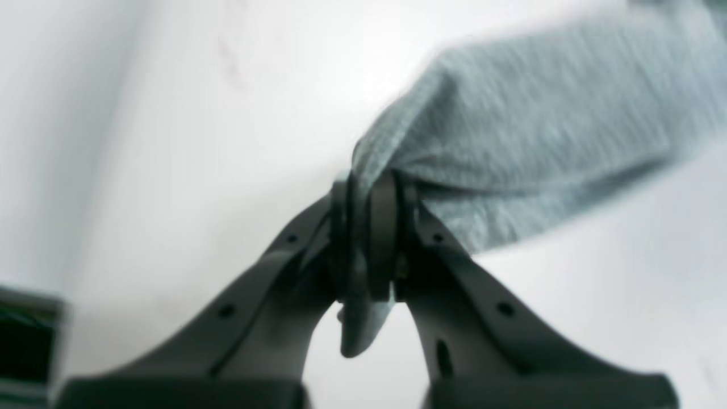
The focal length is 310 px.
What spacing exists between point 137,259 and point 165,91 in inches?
8.55

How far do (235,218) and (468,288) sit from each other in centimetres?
26.2

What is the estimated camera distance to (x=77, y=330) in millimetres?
288

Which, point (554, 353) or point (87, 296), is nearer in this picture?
point (554, 353)

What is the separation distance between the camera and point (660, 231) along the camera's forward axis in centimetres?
17.9

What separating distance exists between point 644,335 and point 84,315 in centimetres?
44.1

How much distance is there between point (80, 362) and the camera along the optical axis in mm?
274

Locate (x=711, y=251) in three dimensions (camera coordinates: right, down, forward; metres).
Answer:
(0.191, 0.025, 0.168)

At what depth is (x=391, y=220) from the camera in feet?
0.304

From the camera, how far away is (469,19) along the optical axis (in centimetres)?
26.9

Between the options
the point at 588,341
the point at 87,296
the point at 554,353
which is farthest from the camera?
the point at 87,296

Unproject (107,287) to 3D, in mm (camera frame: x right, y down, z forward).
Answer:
(-253, 77, 295)

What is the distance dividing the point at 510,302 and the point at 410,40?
11.06 inches

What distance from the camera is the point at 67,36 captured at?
45.8 cm

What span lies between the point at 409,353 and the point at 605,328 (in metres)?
0.113

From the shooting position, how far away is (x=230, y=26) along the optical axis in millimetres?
396

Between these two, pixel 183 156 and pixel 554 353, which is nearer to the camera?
pixel 554 353

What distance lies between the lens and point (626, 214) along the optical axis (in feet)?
0.616

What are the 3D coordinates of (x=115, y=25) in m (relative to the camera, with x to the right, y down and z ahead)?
(-0.428, -0.308, 0.512)

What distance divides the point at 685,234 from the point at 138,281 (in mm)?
420

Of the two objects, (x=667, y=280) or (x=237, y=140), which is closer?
(x=667, y=280)

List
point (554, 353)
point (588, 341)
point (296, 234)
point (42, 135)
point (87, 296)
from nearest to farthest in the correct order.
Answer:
point (554, 353) < point (296, 234) < point (588, 341) < point (87, 296) < point (42, 135)

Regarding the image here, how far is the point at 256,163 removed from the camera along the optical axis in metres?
0.299
